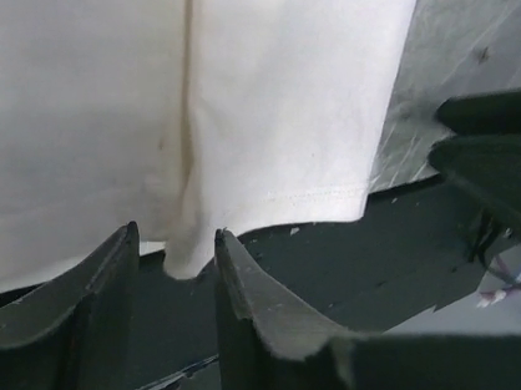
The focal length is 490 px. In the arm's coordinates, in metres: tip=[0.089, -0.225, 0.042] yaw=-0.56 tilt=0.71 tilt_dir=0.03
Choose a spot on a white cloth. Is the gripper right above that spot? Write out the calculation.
White cloth: at (4, 36)
Where the gripper would land: (125, 193)
Error right in the image ≈ -0.032 m
Error up in the image ≈ 0.058 m
Image right, in the arm's axes = (cos(yaw), sin(yaw)) = (cos(-0.56), sin(-0.56)) = (0.847, -0.531)
Image up, in the arm's axes = (-sin(yaw), cos(yaw)) = (0.531, 0.847)
Move = error right · image right + error up · image up = -0.032 · (0.847, -0.531) + 0.058 · (0.531, 0.847) = (0.004, 0.066) m
Goal = tip + move = (0.089, -0.225) + (0.004, 0.066) = (0.093, -0.159) m
Distance to move = √(0.004² + 0.066²) = 0.066 m
Lined up (within 0.02 m)? 0.066 ≥ 0.02, so no
